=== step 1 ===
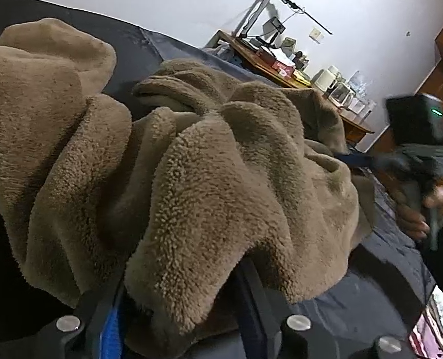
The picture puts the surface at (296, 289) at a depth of 0.12 m.
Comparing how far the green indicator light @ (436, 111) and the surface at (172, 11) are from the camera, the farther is the surface at (172, 11).
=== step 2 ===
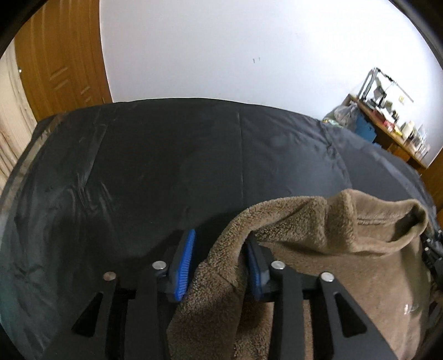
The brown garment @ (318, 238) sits 0.11 m from the camera.
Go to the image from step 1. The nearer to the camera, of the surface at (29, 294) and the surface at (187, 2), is the surface at (29, 294).
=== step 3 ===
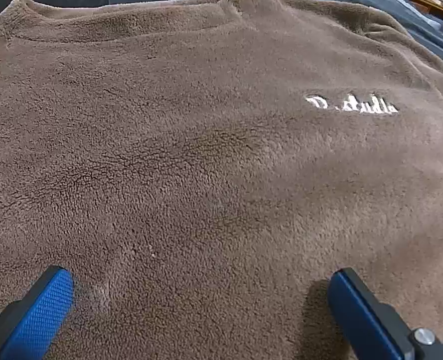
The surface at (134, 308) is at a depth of 0.10 m.
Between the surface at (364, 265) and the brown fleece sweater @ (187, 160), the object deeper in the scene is the brown fleece sweater @ (187, 160).
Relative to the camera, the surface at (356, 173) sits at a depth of 0.14 m.
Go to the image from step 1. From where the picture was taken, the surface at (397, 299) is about 0.39 m away.
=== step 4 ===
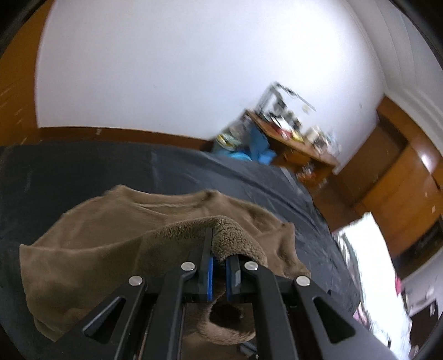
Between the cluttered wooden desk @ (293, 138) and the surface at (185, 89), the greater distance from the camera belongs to the cluttered wooden desk @ (293, 138).
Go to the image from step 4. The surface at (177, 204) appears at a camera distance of 0.35 m.
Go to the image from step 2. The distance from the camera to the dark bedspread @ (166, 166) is 0.17 m.
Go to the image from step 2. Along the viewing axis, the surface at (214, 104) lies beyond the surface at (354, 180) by 0.06 m.
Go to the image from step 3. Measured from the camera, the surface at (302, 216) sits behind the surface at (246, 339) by 0.03 m.
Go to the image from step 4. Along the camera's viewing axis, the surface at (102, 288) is 0.14 m out.
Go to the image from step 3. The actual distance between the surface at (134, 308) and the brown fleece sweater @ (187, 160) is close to 0.07 m.
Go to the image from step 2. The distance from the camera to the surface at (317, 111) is 1.29 m.
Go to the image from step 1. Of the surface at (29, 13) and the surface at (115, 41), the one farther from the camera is the surface at (115, 41).
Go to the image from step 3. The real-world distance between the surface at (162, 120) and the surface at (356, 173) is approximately 0.10 m.
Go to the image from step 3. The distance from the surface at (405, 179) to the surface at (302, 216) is 0.07 m.
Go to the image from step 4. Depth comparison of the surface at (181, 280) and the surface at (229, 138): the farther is the surface at (229, 138).
